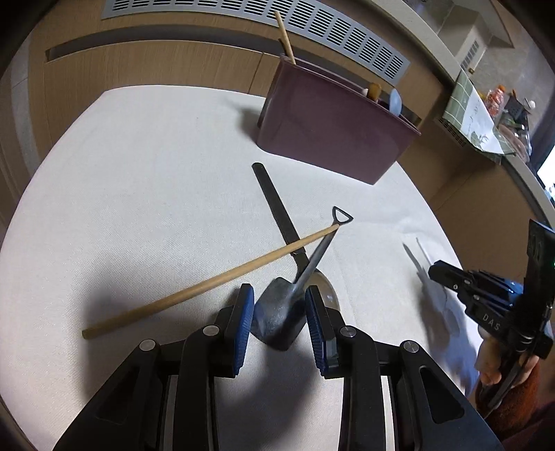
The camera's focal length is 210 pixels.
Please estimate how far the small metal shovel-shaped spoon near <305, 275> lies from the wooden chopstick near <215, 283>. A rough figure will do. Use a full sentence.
From the small metal shovel-shaped spoon near <305, 275> to the wooden chopstick near <215, 283> it is 6cm.
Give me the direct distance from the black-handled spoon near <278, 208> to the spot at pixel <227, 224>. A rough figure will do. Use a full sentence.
The spot at pixel <227, 224> lies at a distance from the black-handled spoon near <278, 208> of about 5cm.
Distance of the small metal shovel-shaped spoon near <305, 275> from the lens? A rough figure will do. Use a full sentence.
The small metal shovel-shaped spoon near <305, 275> has a depth from the camera of 15cm.
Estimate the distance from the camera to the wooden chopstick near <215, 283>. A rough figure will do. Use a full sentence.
The distance from the camera to the wooden chopstick near <215, 283> is 12cm.
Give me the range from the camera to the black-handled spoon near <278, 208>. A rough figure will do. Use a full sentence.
The black-handled spoon near <278, 208> is at a depth of 18cm.
